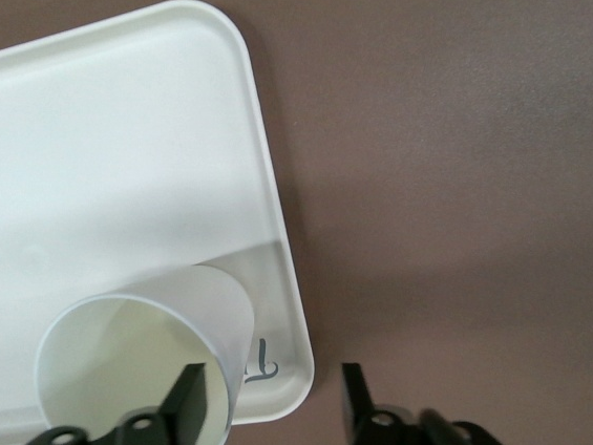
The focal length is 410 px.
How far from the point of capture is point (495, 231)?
0.669 feet

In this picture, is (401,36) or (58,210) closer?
(401,36)

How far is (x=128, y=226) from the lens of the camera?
223 millimetres

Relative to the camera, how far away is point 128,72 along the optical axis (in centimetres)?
20.9

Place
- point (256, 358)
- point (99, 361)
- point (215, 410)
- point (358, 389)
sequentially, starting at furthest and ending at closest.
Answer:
point (256, 358) → point (99, 361) → point (215, 410) → point (358, 389)

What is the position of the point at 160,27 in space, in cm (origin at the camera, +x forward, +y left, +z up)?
(20.3, 6.8, 9.6)

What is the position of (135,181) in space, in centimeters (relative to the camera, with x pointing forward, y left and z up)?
(21.9, 8.6, 2.2)

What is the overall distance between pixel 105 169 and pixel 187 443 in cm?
15.0

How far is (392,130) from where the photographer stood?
0.666 feet

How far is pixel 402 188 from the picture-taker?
0.206 metres

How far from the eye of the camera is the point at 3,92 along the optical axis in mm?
219

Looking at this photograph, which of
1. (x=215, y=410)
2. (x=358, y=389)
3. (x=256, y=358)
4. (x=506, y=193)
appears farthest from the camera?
(x=256, y=358)

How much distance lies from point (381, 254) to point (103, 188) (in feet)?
0.506

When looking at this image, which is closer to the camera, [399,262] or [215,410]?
[215,410]

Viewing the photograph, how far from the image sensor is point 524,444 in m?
0.218

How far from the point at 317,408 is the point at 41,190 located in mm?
199

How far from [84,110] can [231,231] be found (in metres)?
0.101

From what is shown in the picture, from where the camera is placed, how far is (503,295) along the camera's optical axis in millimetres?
208

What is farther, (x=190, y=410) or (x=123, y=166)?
(x=123, y=166)

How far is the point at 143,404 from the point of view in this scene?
17.9 centimetres

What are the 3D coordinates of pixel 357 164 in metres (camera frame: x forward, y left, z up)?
(0.207, -0.031, 0.029)

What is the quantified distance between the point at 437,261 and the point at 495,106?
81 mm

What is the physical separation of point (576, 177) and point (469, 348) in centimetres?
10.1
